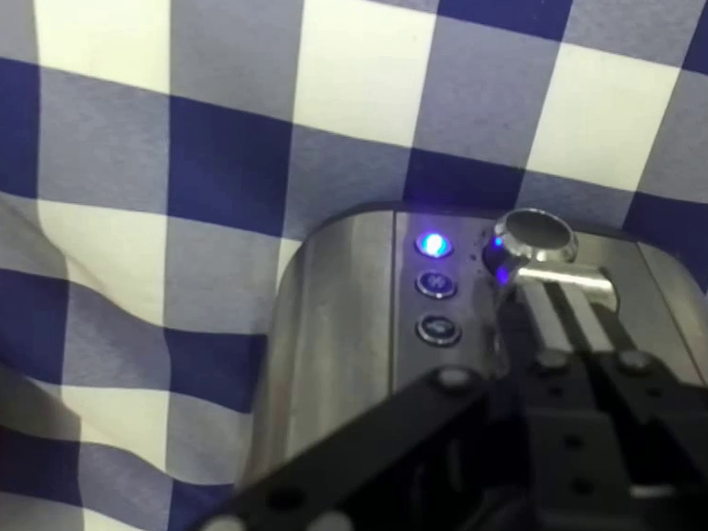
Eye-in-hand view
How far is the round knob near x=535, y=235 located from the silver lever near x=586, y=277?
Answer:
22 mm
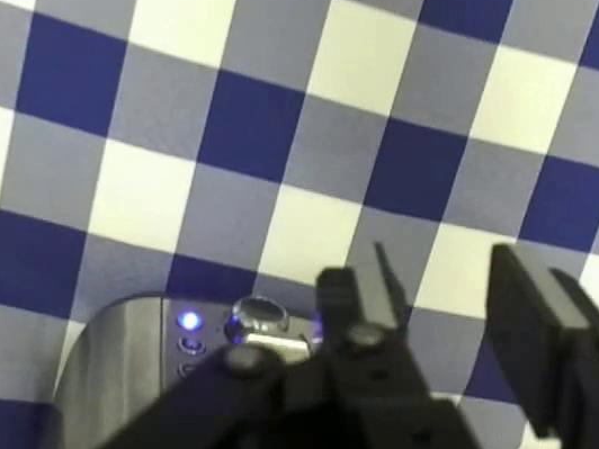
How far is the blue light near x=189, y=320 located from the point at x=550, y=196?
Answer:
187 mm
